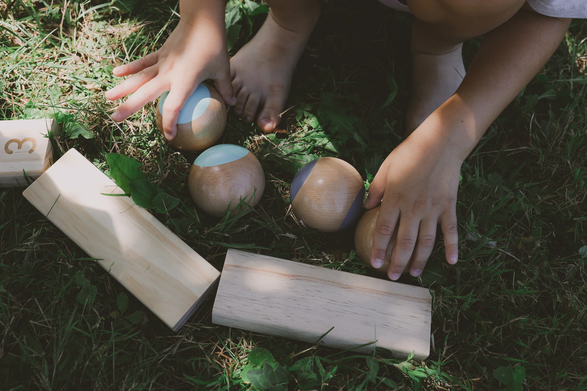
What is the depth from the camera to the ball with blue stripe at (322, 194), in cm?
48.4
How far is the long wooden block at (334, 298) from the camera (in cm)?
46.7
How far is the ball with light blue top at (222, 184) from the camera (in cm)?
48.4
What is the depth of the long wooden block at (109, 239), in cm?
47.7
